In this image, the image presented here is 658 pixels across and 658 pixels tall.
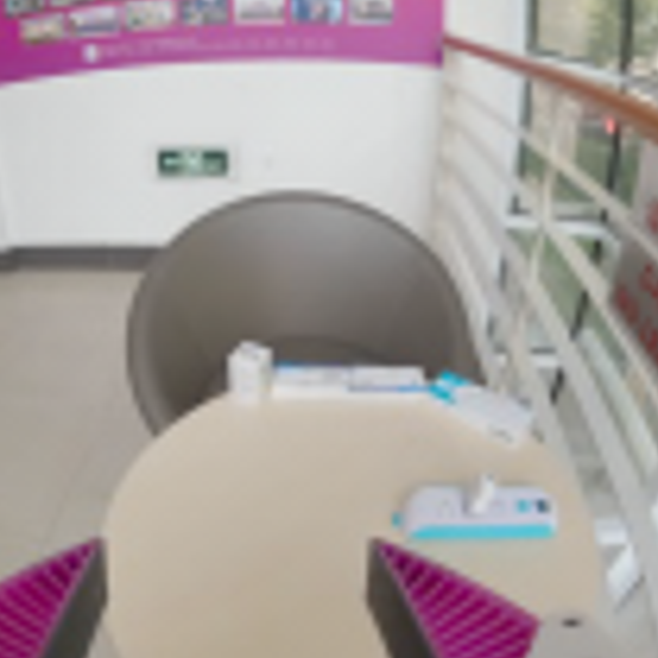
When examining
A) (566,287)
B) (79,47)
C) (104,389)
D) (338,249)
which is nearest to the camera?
(338,249)

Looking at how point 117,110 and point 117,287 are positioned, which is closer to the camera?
point 117,110

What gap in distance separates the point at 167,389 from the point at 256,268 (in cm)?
39.3

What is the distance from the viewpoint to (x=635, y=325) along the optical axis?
0.786 meters

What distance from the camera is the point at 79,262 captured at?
2.752 m

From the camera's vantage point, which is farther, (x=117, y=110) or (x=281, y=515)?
(x=117, y=110)

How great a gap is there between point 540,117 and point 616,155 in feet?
1.599

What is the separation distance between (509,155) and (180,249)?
1743 mm

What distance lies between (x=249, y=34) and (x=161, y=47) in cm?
40.1

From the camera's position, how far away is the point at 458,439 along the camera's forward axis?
0.744 m

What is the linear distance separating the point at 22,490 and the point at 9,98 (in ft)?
6.259

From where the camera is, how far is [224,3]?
2.047m

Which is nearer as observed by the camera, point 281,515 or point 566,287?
point 281,515

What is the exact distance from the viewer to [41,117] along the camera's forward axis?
229.5 centimetres

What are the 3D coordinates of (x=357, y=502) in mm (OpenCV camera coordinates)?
(39, 208, 646)

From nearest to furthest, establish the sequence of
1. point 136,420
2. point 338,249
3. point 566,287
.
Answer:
point 338,249 < point 136,420 < point 566,287

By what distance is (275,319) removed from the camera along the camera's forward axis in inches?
56.59

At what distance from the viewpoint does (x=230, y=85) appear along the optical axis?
225.7 cm

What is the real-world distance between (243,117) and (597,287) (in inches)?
73.34

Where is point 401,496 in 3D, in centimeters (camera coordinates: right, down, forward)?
(9.4, 20.4, 65.8)

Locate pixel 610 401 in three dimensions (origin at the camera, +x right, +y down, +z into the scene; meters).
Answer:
(1.493, 0.364, 2.614)

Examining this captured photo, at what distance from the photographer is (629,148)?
96.98 inches

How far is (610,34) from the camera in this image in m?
2.123
